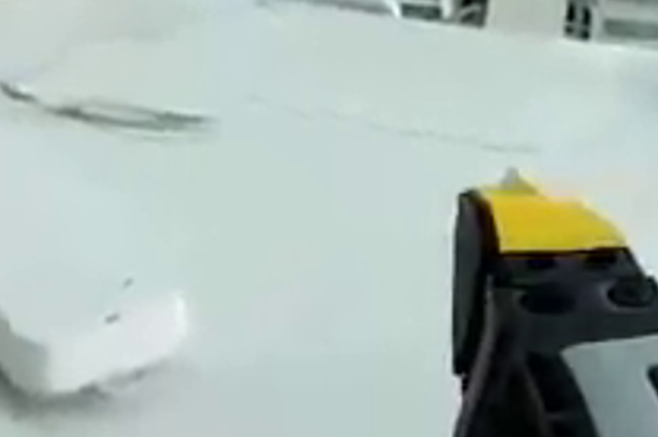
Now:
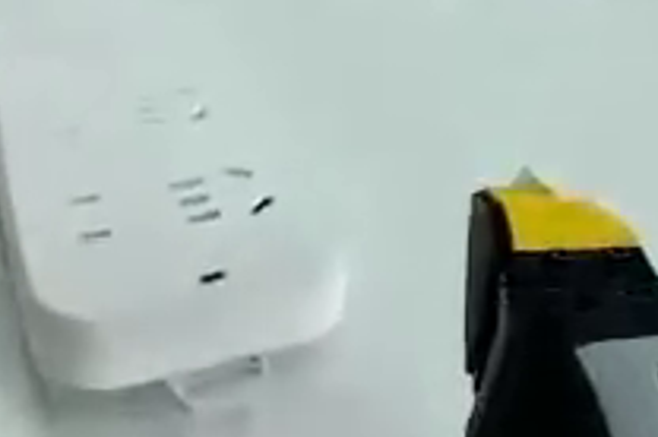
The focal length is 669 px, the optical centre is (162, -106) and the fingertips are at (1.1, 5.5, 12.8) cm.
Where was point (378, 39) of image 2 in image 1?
[183, 187]
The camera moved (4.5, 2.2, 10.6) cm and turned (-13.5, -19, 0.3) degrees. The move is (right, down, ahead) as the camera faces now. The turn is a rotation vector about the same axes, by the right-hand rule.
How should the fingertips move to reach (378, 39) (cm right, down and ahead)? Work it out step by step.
Match in image 1: (183, 187)
Lens distortion: too large to triangulate
Depth ≈ 30.1 cm
Right of the camera ≈ 10.3 cm
Down from the camera ≈ 6.9 cm
From the fingertips = (right, down, depth) - fingertips = (10.3, 6.9, 30.1) - (1.1, 5.5, 12.8) = (9.2, 1.4, 17.3) cm
Would the fingertips close on that exact spot? no
